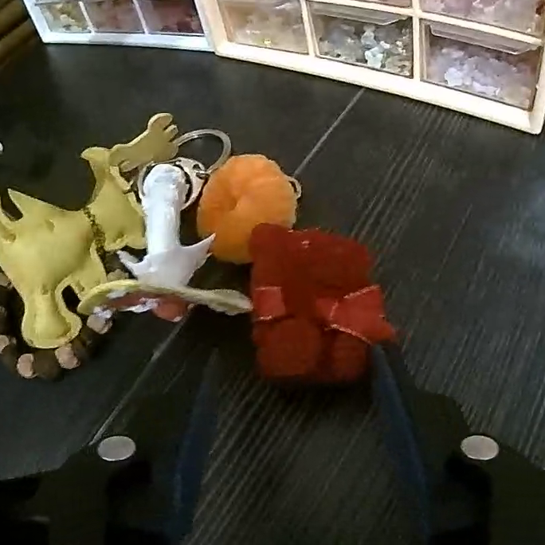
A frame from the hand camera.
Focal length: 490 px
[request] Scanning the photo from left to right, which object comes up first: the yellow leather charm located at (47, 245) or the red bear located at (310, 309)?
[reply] the yellow leather charm
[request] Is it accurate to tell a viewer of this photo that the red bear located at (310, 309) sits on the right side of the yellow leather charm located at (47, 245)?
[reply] yes
